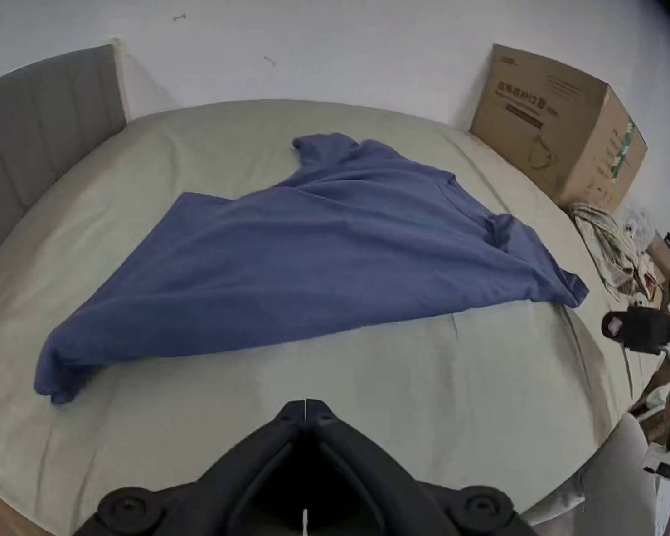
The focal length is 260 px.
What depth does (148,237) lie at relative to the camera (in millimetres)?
236

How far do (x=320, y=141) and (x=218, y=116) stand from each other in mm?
440

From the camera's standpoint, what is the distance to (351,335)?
20.8 cm

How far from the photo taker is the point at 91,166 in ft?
1.32

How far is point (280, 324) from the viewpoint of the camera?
199 millimetres

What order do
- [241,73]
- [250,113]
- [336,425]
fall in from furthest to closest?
1. [241,73]
2. [250,113]
3. [336,425]

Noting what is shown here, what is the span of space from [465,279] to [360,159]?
259 millimetres

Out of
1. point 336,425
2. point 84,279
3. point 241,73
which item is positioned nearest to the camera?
point 336,425

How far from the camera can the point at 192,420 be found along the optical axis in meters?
0.14

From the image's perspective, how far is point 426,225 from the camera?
31.5cm

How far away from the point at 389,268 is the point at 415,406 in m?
0.13

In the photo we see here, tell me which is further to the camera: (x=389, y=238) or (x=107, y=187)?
(x=107, y=187)

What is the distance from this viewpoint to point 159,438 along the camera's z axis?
11.9cm

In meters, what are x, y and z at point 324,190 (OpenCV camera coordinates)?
(-0.012, -0.096, 0.312)

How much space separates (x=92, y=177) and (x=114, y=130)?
0.47 meters

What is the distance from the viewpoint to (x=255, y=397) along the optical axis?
0.16 m

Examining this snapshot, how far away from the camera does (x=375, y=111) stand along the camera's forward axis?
0.88 meters

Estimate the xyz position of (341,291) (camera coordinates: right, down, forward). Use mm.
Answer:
(6, 20, 216)

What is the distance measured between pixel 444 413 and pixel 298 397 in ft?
0.38

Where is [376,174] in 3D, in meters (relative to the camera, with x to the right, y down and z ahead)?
(0.067, -0.145, 0.384)

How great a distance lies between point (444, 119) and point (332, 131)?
29.80 inches

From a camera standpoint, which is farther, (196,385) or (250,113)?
(250,113)

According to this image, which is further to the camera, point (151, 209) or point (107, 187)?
point (107, 187)
